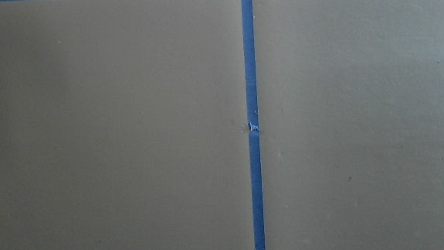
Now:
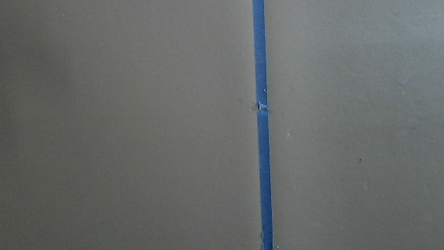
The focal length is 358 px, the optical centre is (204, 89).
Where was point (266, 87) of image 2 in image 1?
[256, 108]
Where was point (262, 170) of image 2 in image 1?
[254, 189]
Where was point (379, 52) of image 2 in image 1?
[366, 73]
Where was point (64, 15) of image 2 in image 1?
[60, 42]
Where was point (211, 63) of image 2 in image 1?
[203, 86]
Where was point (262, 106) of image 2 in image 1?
[253, 127]
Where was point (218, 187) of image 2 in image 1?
[211, 207]
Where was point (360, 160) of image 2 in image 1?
[350, 178]
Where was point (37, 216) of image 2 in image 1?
[35, 237]
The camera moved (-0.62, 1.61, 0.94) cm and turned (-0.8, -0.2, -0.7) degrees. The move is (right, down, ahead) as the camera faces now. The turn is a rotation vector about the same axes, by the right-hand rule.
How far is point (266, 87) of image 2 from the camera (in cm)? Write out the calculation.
Match in image 1: (256, 108)
Lens distortion: small
With the camera's turn undone = (256, 108) rotated by (0.8, 0.2, 0.7) degrees = (257, 104)
Disparity in y = 104 − 87 = 17 px
Pixels from centre = 104 − 89 = 15 px
Depth = (focal length × move down − pixels from centre × move ahead) / disparity = (358 × 1.61 − 15 × 0.94) / 17 = (576.38 − 14.1) / 17 = 562.28 / 17 = 33.1 cm
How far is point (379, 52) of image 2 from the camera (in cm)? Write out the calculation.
Match in image 1: (366, 73)
Lens distortion: small
With the camera's turn undone = (366, 73) rotated by (0.8, 0.2, 0.7) degrees = (368, 70)
Disparity in y = 70 − 52 = 18 px
Pixels from centre = 70 − 89 = -19 px
Depth = (focal length × move down − pixels from centre × move ahead) / disparity = (358 × 1.61 − (-19) × 0.94) / 18 = (576.38 − (-17.86)) / 18 = 594.24 / 18 = 33.0 cm
